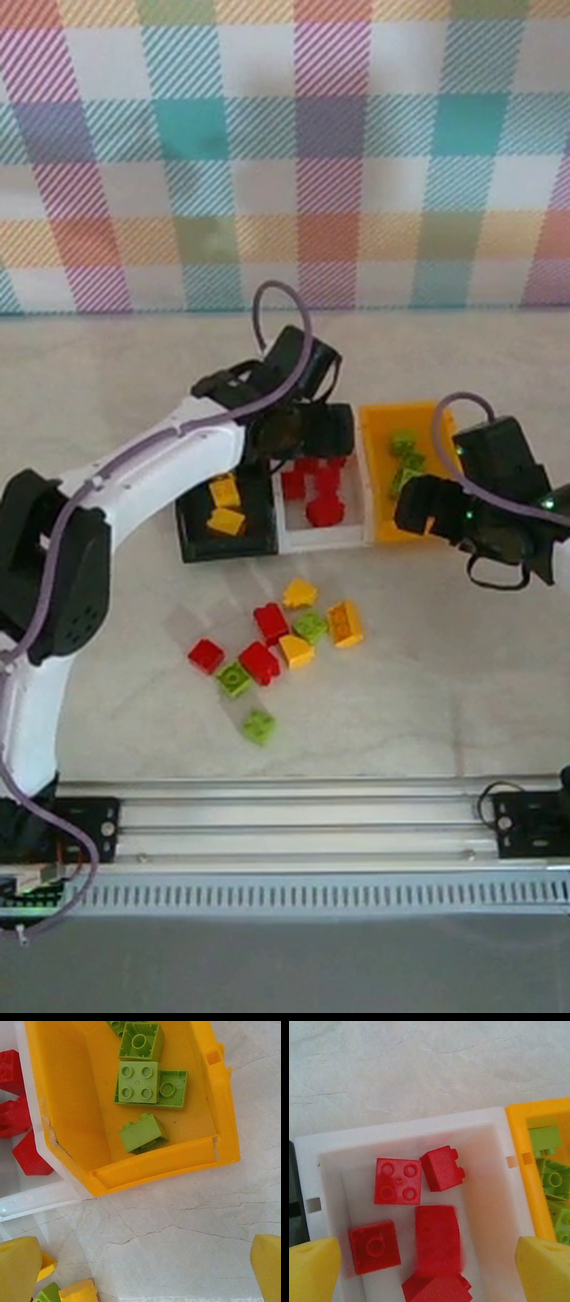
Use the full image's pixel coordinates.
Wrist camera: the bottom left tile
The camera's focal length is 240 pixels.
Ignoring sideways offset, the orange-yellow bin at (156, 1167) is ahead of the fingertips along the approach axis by 3 inches.
